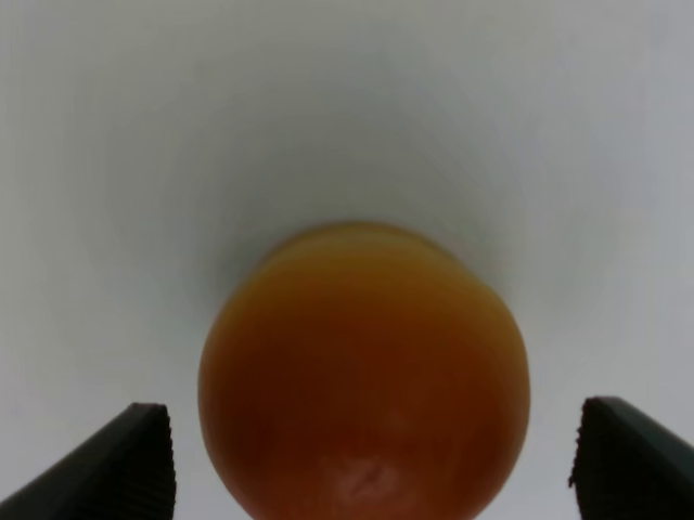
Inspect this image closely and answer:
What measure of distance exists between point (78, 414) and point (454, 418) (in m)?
0.117

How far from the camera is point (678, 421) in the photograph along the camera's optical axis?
170mm

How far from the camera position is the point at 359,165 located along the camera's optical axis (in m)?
0.147

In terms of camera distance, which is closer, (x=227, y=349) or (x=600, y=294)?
(x=227, y=349)

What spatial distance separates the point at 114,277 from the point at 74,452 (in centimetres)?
7.2

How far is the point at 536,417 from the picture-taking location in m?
0.173

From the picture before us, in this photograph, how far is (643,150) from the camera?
0.141m

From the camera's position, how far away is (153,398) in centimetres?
17.9

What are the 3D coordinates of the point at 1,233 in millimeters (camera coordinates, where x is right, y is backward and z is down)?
(-86, -163, -8)

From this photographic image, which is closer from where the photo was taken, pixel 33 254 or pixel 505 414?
pixel 505 414

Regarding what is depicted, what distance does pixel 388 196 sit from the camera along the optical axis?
149 mm

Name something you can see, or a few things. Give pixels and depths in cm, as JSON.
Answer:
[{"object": "red-orange round fruit", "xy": [363, 374], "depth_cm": 11.3}]

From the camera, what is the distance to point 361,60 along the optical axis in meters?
0.137

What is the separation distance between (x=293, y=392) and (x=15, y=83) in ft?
0.309

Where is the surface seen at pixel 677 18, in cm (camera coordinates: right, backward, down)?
(6.3, -13.0, -4.8)

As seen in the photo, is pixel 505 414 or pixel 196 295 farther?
pixel 196 295

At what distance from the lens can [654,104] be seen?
0.449 feet

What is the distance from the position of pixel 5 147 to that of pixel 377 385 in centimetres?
10.5
